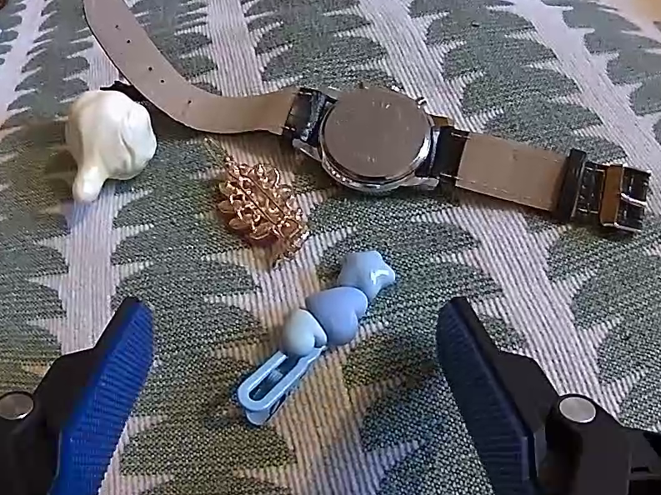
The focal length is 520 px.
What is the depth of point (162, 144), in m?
0.191
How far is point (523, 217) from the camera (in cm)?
14.5
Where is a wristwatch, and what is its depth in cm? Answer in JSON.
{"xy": [376, 141], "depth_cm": 15.9}
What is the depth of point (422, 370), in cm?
12.1
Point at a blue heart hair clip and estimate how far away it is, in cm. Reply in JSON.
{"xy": [313, 337], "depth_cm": 12.2}
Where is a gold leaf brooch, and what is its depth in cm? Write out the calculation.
Pixel: (259, 212)
Opposite edges: (237, 235), (284, 179)
Span in pixels = sqrt((284 - 237)**2 + (235 - 179)**2) = 73 px
Physical span ~ 2.3 cm
Distance from the camera = focal length * physical span / span in pixels = 520 * 2.3 / 73 = 16.4 cm
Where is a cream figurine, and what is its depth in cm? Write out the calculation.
Pixel: (109, 137)
Opposite edges: (104, 88), (116, 180)
Span in pixels = sqrt((116 - 104)**2 + (180 - 88)**2) = 93 px
Physical span ~ 3.2 cm
Distance from the camera = focal length * physical span / span in pixels = 520 * 3.2 / 93 = 17.9 cm
